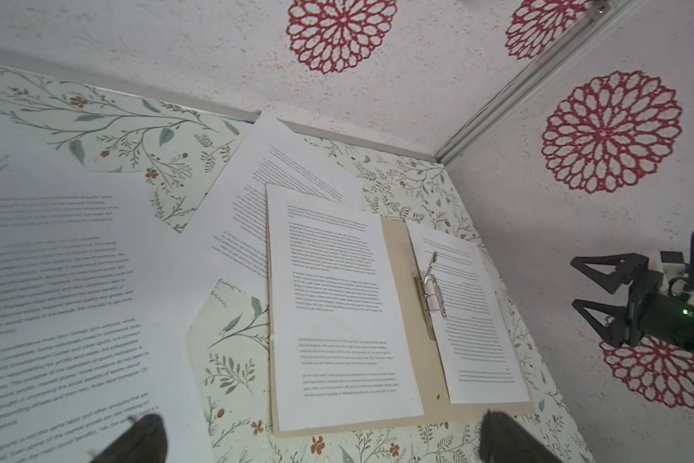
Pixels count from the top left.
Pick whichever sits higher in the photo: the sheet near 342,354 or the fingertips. the sheet near 342,354
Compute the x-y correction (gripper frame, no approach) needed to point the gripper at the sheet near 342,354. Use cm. 1.9cm to the right, 21.6cm down
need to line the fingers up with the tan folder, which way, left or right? right
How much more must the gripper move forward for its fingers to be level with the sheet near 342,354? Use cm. approximately 25.0cm
